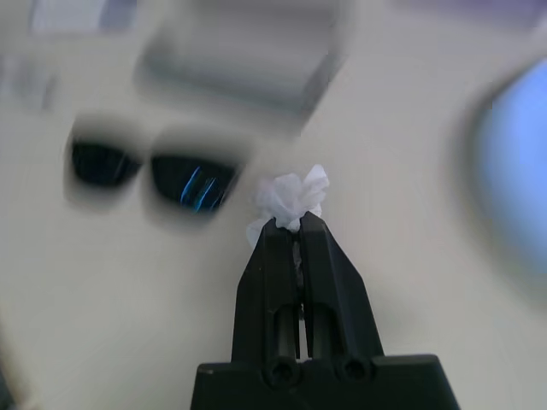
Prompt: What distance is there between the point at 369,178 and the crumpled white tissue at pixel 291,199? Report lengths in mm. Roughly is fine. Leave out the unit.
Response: 99

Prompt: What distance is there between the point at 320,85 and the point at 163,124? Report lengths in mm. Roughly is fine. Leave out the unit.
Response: 122

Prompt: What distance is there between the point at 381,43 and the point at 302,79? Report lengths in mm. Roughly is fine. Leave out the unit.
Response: 72

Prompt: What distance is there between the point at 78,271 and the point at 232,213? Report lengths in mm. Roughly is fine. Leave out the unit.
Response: 103

